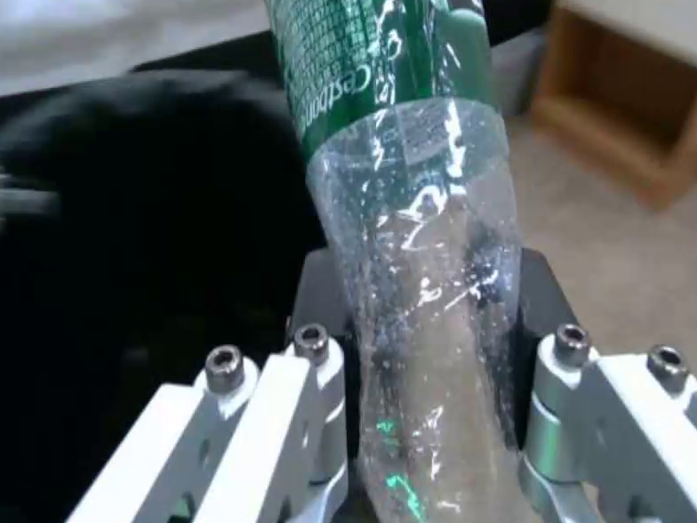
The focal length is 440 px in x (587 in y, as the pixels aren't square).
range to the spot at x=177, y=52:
63.0 cm
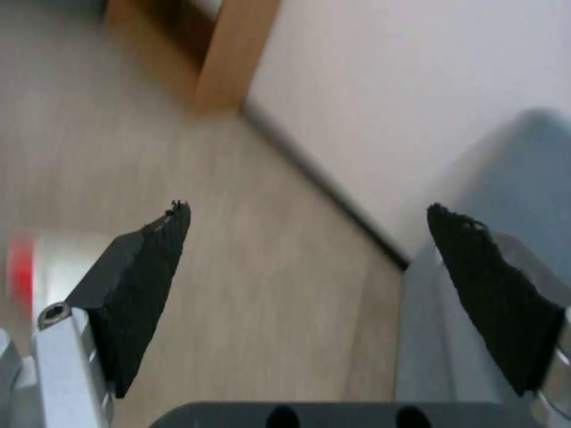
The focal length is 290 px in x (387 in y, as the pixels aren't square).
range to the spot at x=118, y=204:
58.7 cm
